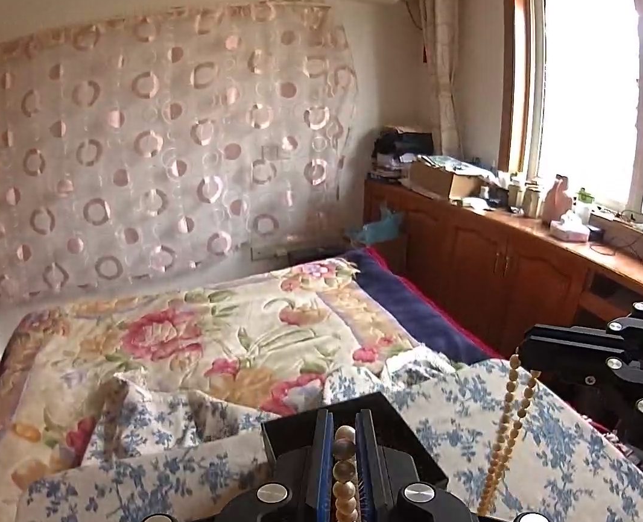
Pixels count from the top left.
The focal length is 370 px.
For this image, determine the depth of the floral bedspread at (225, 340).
around 106.0 cm
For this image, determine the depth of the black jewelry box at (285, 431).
around 32.5 cm
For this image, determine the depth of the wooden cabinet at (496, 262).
around 150.1 cm
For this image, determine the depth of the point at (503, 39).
around 162.9 cm
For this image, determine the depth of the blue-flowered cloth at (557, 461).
around 30.8 cm
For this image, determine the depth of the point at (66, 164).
around 156.4 cm
